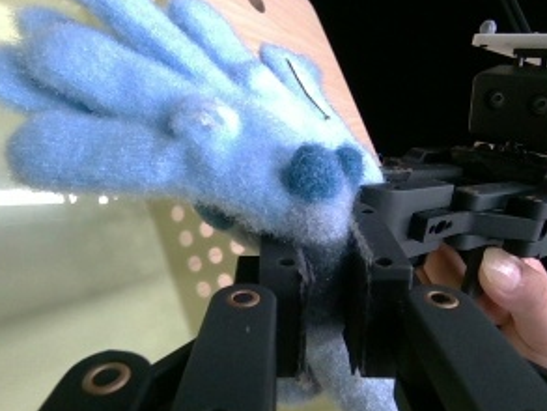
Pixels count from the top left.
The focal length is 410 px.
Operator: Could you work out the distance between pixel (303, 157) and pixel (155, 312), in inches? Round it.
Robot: Estimated: 6 inches.
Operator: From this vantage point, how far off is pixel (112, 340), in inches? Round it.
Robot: Roughly 8 inches from the viewpoint.
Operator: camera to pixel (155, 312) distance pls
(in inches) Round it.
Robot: 9 inches from the camera.
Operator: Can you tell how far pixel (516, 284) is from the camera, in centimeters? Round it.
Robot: About 16 centimeters.
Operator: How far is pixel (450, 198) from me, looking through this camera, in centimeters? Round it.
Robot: Approximately 13 centimeters.
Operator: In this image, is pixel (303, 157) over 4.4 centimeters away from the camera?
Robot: yes
